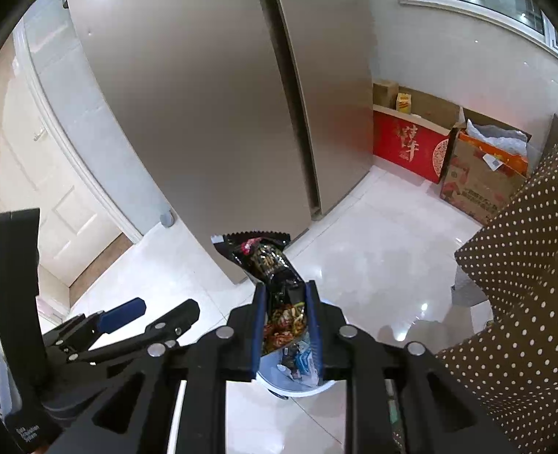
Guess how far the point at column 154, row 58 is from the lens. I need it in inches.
Approx. 11.8 inches
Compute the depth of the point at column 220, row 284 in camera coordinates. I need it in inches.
Approx. 35.1 inches
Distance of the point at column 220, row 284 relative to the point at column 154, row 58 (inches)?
Approx. 32.4 inches
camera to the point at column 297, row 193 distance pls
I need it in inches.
Approx. 31.6 inches
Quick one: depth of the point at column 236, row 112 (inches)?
Approx. 19.4 inches
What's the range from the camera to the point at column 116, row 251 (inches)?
Approx. 48.3 inches
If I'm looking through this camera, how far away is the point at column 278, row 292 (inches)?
Approx. 4.7 inches
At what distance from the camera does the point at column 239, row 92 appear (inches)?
Approx. 18.3 inches
